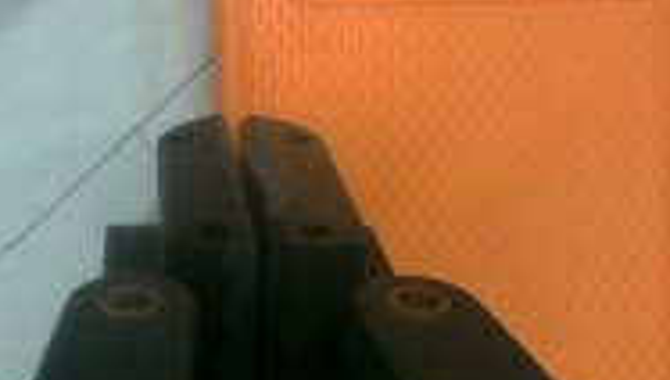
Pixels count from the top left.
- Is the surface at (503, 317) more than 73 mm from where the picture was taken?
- yes
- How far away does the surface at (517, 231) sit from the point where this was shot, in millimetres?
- 121 mm
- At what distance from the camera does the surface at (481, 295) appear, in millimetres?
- 116 mm
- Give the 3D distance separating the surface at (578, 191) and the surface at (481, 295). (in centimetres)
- 2.2 cm
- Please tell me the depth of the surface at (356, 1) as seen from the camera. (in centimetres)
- 11.6 cm
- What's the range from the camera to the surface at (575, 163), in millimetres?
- 123 mm
